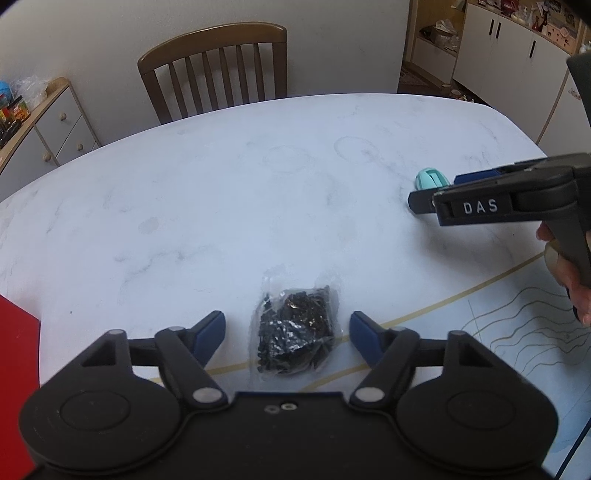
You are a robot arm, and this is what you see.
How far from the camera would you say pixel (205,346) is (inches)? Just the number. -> 4.6
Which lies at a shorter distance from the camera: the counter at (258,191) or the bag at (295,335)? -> bag
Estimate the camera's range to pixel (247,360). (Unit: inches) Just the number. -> 6.2
